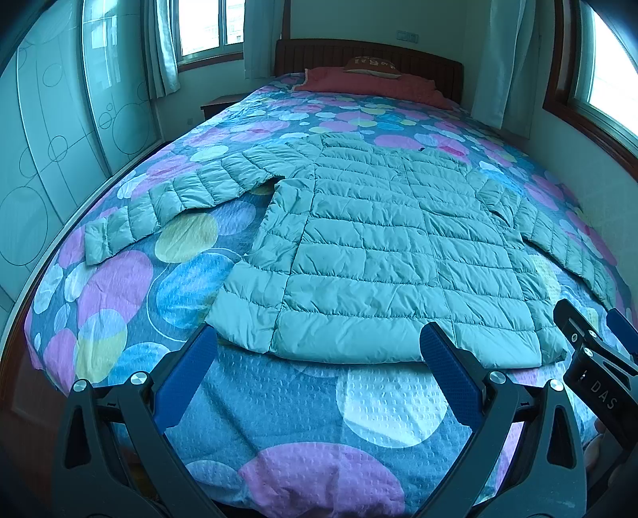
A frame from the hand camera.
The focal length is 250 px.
Q: camera to the surface at x=437, y=183 distance pls
Use centimeters. Roughly is fine. Write numbers in words.
A: forty-five centimetres
Q: Tell me how far into the scene the surface at x=437, y=171 sits, measured from the camera. Use centimeters. Roughly is fine. Write numbers in words.
A: forty-eight centimetres
Q: distance from the surface at x=398, y=340 to the surface at x=353, y=448? Use centimeters. Roughly is fine. Write numbers in words.
A: ten centimetres
Q: The surface at x=437, y=183 is how far from the surface at x=490, y=116? Use centimeters. Roughly is fine. Write numbers in words.
A: seventy-two centimetres
Q: Find the real distance, not the image one, between the surface at x=437, y=171 and the surface at x=426, y=444. Use centimeters. Roughly is fine. Write numbers in words.
A: fifty-one centimetres
